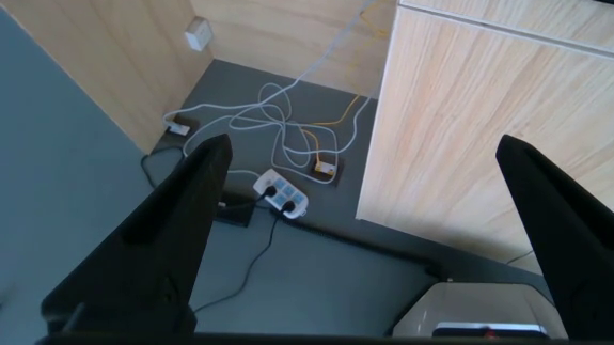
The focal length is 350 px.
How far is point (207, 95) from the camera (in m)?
1.168
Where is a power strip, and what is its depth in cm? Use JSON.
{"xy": [284, 191], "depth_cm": 101.8}
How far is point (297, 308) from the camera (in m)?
0.904
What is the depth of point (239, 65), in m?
1.232
